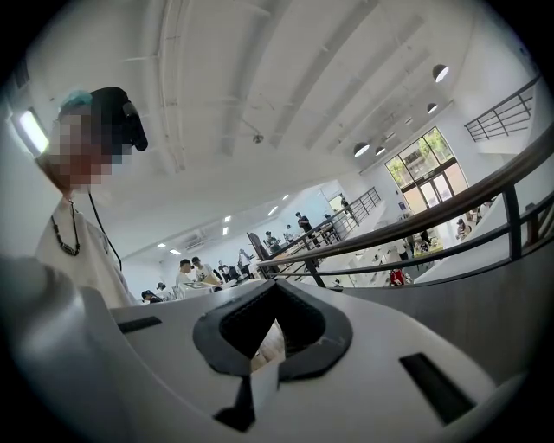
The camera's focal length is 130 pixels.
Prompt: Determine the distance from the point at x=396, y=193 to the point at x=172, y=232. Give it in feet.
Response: 26.5

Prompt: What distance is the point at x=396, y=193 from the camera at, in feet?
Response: 16.3

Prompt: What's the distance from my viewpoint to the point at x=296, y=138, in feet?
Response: 12.1

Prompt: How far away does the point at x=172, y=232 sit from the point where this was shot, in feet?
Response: 6.0

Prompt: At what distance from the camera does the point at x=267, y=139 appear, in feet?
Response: 10.6

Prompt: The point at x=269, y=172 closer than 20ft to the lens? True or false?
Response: true

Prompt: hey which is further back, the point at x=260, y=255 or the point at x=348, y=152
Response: point at x=348, y=152

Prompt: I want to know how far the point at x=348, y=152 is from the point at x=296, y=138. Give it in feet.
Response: 10.0

